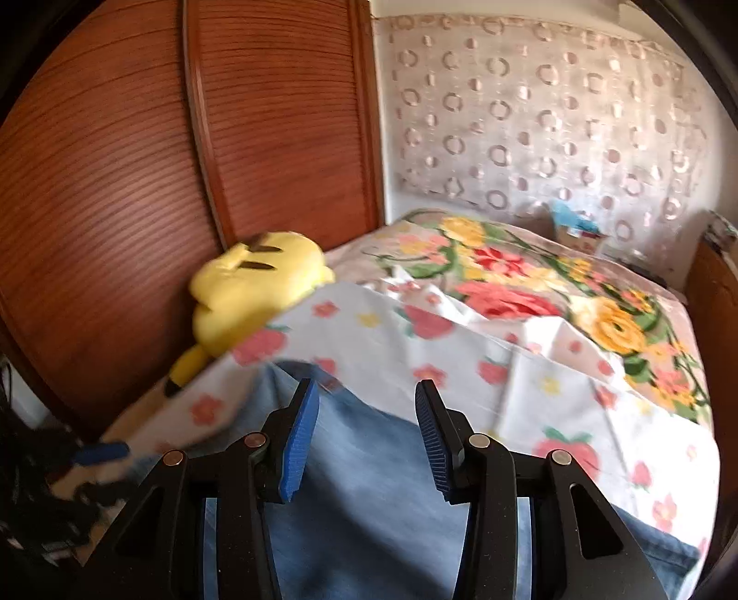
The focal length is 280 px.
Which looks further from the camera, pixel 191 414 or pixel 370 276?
pixel 370 276

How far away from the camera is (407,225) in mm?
1220

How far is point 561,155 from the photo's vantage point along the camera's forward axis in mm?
1294

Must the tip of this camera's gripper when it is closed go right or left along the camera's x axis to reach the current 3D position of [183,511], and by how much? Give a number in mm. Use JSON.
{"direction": "left", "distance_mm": 47}

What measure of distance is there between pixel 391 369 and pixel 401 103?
2.077m

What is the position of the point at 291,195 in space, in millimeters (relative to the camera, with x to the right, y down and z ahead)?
(-247, -387, 874)

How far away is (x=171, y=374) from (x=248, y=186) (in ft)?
1.804

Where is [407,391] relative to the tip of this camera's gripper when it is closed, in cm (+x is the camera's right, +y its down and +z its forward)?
(4.2, 4.4, 16.2)

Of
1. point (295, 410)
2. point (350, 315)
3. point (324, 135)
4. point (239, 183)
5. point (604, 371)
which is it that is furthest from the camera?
point (324, 135)

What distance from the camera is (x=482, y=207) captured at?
183.3cm

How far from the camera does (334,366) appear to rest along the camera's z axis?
32.6cm

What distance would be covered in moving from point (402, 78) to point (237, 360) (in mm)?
2124

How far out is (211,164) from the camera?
59.9cm

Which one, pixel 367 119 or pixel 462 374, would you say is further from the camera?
pixel 367 119

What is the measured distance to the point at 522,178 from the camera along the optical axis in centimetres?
154.7

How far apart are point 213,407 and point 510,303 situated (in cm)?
81.7

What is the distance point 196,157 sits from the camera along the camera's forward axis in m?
0.571

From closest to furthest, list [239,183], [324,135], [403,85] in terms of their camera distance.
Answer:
[239,183] < [324,135] < [403,85]

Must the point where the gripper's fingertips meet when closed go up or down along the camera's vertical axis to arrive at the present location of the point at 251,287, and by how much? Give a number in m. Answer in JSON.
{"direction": "up", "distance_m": 0.091}

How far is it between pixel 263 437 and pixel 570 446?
284 millimetres

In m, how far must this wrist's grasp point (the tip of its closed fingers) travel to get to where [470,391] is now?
0.192

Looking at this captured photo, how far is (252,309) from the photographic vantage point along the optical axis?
1.859ft

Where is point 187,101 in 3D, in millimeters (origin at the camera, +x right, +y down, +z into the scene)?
(-449, -531, 469)

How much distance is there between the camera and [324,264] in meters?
0.758

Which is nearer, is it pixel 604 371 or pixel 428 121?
pixel 604 371

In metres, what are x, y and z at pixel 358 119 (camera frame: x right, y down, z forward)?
(-0.034, -0.785, 0.985)

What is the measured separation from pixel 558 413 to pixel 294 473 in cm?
28.5
